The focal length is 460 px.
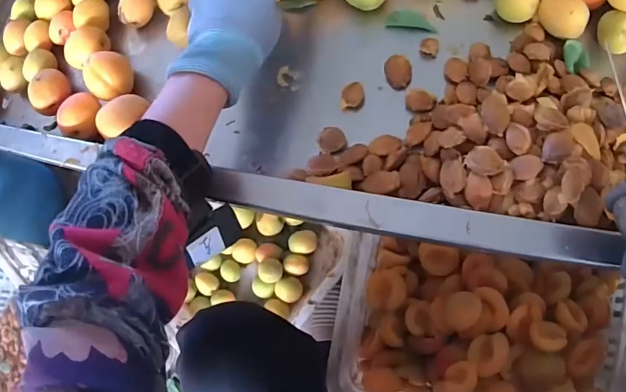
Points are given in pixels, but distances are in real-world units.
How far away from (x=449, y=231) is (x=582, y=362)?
1.045 feet

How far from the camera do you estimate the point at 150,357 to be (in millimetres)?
263

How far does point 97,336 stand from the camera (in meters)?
0.220

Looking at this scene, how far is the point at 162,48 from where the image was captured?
0.467 meters

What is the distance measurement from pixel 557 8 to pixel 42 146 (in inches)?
19.86

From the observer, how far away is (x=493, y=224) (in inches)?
12.01

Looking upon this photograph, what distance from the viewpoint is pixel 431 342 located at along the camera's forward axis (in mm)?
514

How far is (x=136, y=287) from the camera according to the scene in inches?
9.53

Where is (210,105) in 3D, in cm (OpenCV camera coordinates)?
(-7.6, -6.6, 33.4)

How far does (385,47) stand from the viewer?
0.422 meters

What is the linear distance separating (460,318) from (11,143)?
1.753 ft

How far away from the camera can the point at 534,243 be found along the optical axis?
0.978ft

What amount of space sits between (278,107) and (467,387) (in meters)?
0.376

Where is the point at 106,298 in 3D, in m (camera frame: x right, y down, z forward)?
(-0.115, 0.058, 0.235)

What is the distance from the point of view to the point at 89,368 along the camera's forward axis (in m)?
0.201

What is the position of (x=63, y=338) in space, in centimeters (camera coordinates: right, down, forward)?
(-12.9, 7.6, 20.7)
